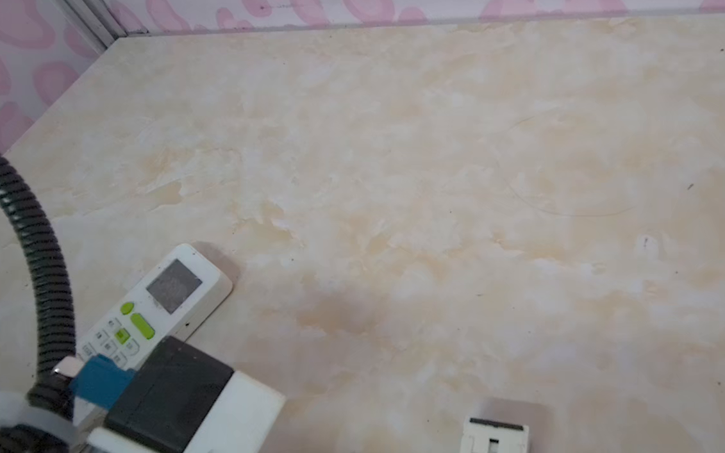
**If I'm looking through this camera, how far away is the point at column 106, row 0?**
roughly 68.0 centimeters

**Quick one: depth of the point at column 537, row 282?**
roughly 23.4 centimeters

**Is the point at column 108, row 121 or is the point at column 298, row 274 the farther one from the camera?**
the point at column 108, row 121

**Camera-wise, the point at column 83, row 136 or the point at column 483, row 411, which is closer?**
the point at column 483, row 411

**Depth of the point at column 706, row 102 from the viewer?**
roughly 26.2 centimeters

